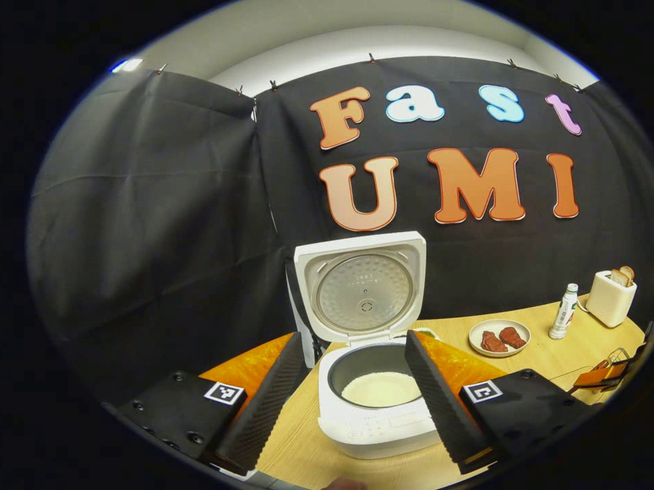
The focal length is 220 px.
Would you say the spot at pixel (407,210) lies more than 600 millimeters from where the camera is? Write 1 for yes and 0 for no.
1

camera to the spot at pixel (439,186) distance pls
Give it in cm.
65.9 centimeters.

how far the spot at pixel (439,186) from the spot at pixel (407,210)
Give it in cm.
15.2 centimeters.

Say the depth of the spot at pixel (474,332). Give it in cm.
51.0 centimeters.

